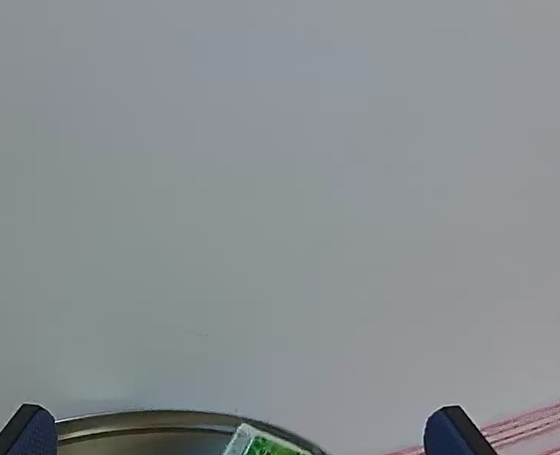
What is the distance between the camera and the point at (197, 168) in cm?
31.9
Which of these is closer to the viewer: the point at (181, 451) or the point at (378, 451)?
point at (181, 451)
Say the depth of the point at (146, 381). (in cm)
34.0
